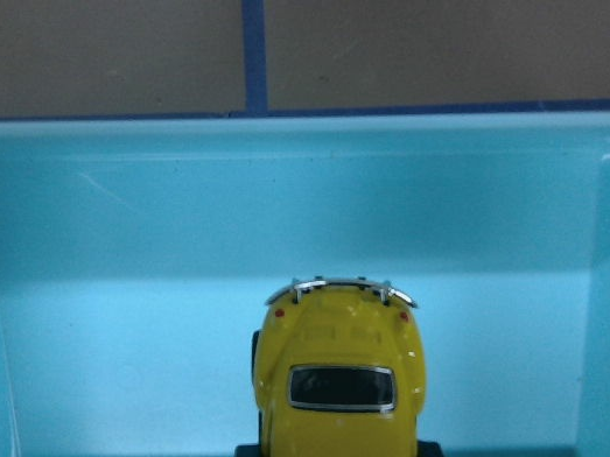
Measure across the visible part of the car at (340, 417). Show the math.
True size ≈ 3.8 cm
Edge pixels: (260, 417), (415, 417)
Size in the image = 415 − 260 = 155 px
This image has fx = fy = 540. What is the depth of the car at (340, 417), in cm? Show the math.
Depth = focal length × true size ÷ size in the image = 540 × 3.8 ÷ 155 = 13.2 cm
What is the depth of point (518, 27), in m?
0.247
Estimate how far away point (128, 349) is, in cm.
27.6
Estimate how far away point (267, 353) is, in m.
0.137
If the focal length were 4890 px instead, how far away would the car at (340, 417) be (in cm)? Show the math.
Depth = focal length × true size ÷ size in the image = 4890 × 3.8 ÷ 155 = 119.9 cm
